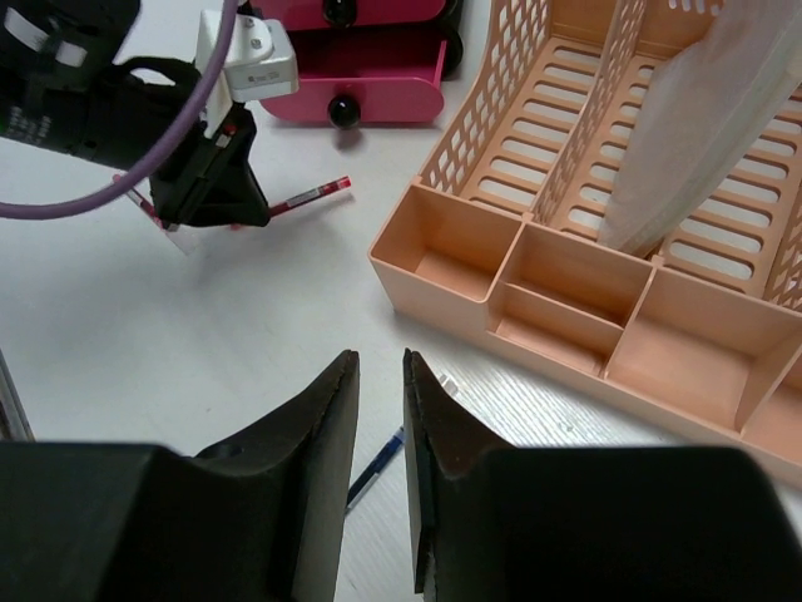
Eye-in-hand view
In the camera image, with column numbers increasing rightward, does the round black knob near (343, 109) have a smaller or larger column number than the gripper?
=> smaller
Would the left arm have the shorter reach to the organizer near (683, 335), if arms stood at the photo's left and right edges?
=> no
